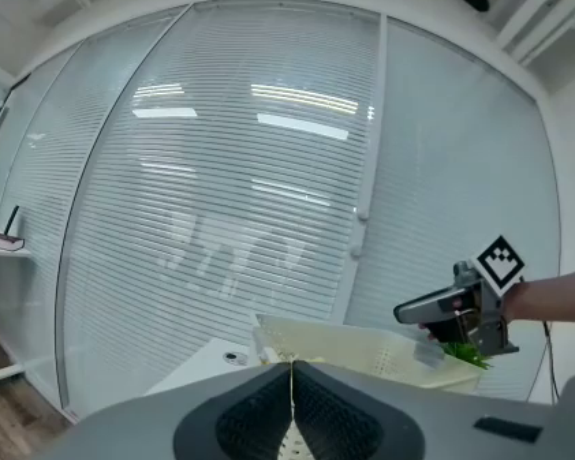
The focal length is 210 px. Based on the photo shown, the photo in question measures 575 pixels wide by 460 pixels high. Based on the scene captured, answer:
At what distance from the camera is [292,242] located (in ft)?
1.873

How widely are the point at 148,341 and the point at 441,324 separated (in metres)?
0.769

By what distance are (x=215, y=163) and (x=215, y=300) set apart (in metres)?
0.422

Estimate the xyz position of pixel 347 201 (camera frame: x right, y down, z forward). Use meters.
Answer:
(0.173, -0.086, 0.591)

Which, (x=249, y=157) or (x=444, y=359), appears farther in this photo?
(x=249, y=157)

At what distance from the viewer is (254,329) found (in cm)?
25.8

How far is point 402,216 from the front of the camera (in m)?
0.582

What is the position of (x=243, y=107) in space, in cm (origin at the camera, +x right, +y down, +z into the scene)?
(-14.9, -42.8, 67.5)

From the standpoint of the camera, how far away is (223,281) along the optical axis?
1.823ft

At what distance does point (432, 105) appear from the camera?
26.50 inches

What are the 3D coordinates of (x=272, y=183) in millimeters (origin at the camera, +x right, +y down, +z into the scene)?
(-44, -137, 610)

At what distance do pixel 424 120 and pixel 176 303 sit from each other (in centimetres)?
104.9

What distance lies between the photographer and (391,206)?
589 millimetres

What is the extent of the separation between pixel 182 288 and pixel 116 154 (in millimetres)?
598

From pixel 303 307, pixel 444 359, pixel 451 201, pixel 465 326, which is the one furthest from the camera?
pixel 451 201

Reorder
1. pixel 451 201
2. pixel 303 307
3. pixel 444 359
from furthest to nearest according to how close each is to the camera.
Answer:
pixel 451 201, pixel 303 307, pixel 444 359

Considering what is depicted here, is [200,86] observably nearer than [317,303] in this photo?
No

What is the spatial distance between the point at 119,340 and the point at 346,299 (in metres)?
0.767

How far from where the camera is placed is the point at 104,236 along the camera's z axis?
1.973ft

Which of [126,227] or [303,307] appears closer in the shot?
[303,307]

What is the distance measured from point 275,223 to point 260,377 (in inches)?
20.16

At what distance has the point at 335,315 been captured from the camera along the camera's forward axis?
0.515 meters

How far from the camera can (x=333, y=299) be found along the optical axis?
53.2 cm
